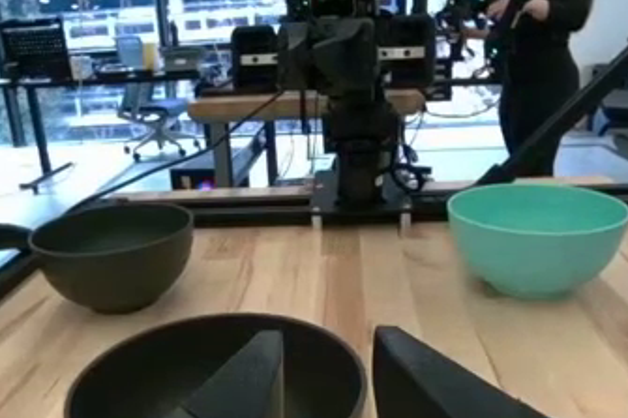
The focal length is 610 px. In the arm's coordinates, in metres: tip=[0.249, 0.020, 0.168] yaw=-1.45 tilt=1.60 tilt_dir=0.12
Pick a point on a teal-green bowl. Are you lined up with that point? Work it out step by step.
Teal-green bowl: at (527, 252)
Where the gripper would land if lowered vertically: below the picture
Offset right in the picture ≈ 0.193 m
Offset up in the picture ≈ 0.368 m
Picture right, in the arm's axes = (cos(yaw), sin(yaw)) = (cos(-1.45), sin(-1.45)) = (0.121, -0.993)
Picture up, in the arm's axes = (-sin(yaw), cos(yaw)) = (0.993, 0.121)
Move = offset right * picture right + offset up * picture up = 0.193 * (0.121, -0.993) + 0.368 * (0.993, 0.121) = (0.389, -0.147) m
Target = tip + move = (0.249, 0.020) + (0.389, -0.147) = (0.638, -0.127) m
Length of the move = sqrt(0.389^2 + (-0.147)^2) = 0.416 m
Lined up (within 0.02 m)? 0.416 >= 0.02, so no
